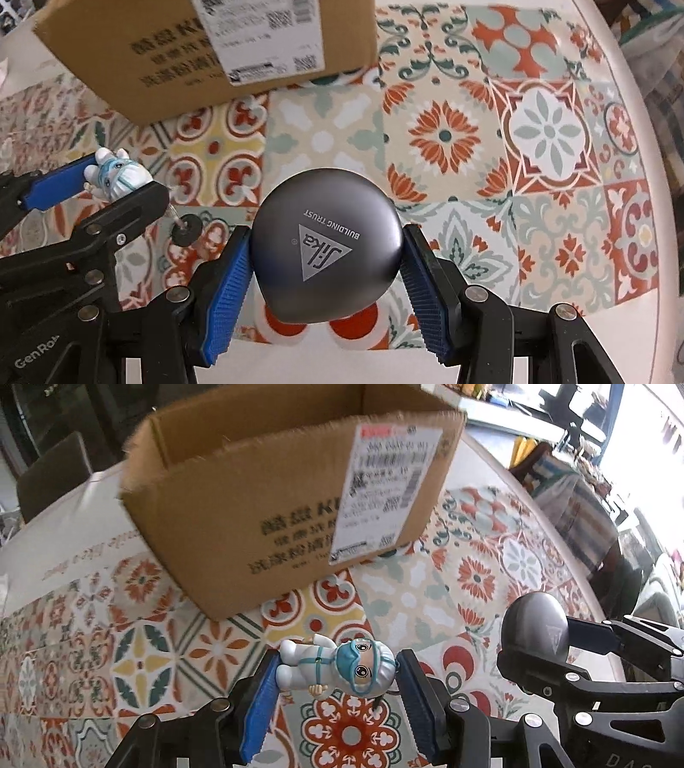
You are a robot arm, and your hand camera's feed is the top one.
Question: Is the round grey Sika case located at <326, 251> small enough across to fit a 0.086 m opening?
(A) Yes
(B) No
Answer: (A) Yes

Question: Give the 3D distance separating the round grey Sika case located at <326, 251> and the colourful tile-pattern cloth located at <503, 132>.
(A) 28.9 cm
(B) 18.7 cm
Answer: (B) 18.7 cm

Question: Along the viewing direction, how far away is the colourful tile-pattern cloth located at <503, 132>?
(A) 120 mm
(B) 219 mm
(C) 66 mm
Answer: (B) 219 mm

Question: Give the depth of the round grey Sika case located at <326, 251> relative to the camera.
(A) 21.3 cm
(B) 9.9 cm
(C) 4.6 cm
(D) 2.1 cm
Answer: (B) 9.9 cm

